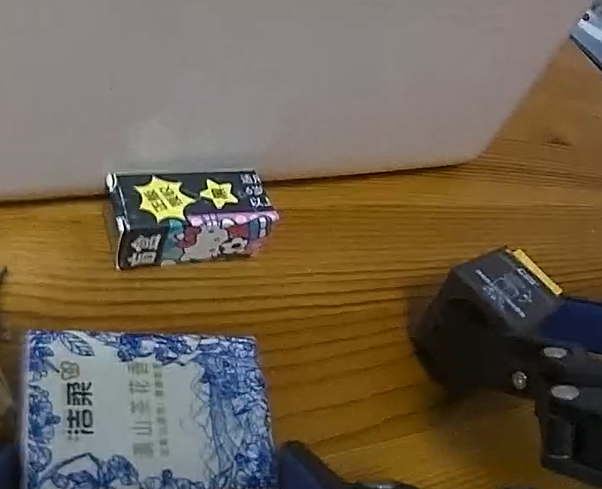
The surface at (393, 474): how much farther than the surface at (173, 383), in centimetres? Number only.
3.9
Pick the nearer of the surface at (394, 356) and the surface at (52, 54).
surface at (52, 54)
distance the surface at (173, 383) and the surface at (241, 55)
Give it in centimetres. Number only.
9.4
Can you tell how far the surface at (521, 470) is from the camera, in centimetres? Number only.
21.0
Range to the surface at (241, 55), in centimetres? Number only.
17.9
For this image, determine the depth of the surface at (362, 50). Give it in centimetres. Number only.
19.7
